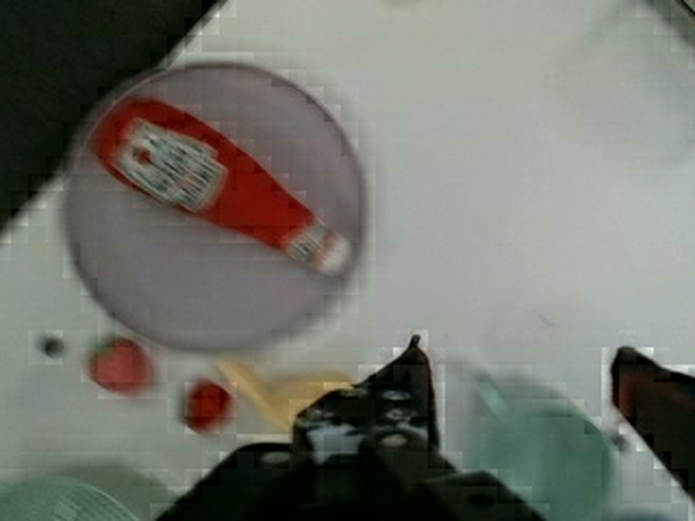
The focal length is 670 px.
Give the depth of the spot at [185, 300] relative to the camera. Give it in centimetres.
Looks like 53 centimetres.
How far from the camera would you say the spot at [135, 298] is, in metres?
The depth is 0.53 metres.
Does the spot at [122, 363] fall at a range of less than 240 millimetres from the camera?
No
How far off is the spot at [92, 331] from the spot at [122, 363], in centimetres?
Somewhere around 4 centimetres.
